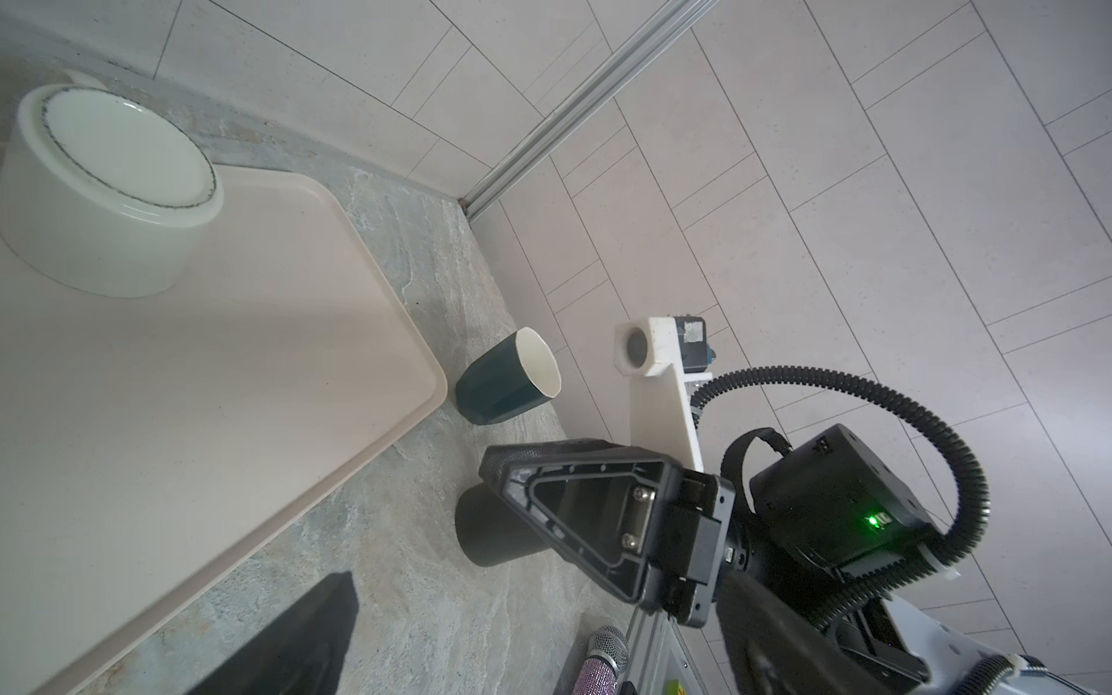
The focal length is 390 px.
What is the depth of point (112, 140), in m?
0.22
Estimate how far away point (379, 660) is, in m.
0.29
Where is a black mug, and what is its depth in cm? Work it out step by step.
Location: (511, 380)
Endpoints: (460, 412), (552, 353)
Apparent span = √((552 − 460)² + (412 − 353)²) = 109 px
Physical span ≈ 12.7 cm
Distance from the camera = focal length × physical span / apparent span = 390 × 12.7 / 109 = 45.4 cm
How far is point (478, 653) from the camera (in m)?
0.36
